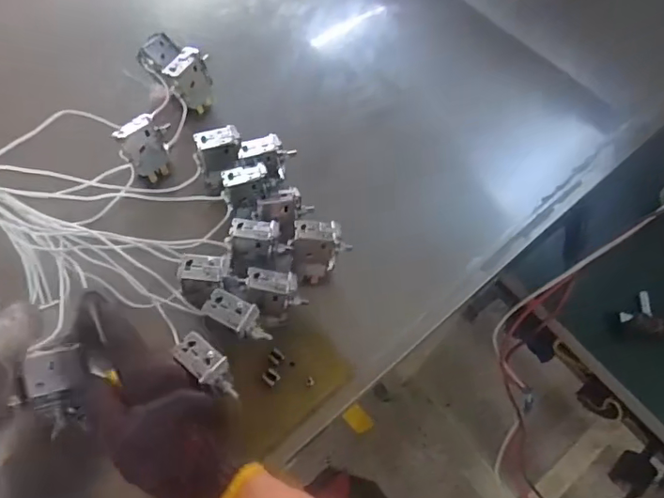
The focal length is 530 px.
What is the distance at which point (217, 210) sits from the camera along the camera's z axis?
52.1 centimetres

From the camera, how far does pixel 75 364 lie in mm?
392

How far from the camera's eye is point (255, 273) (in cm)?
42.5

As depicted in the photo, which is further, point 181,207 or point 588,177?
point 588,177

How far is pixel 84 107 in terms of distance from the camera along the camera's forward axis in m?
0.769

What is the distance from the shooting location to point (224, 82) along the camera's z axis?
601mm

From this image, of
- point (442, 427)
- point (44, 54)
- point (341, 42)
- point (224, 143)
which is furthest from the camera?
point (442, 427)

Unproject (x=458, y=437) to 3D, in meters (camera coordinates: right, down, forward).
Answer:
(0.283, 0.422, 1.204)

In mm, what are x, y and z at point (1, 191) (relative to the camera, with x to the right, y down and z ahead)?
(-291, -51, 463)

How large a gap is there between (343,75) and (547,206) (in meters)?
0.266

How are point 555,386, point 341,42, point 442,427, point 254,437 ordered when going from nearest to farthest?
point 254,437 < point 341,42 < point 442,427 < point 555,386

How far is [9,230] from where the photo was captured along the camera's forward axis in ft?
1.504

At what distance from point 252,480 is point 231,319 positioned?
111 mm

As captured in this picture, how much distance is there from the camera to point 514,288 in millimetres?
574

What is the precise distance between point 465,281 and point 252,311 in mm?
216

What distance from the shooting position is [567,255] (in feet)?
1.876

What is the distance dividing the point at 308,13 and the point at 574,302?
0.549 meters

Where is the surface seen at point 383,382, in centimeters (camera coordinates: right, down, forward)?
(12.1, 31.6, 126.3)

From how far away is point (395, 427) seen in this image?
1253 millimetres

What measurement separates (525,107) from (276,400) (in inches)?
17.70

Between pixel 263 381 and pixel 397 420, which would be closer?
pixel 263 381

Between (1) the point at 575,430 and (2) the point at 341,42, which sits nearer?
(2) the point at 341,42

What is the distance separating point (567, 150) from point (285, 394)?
405mm
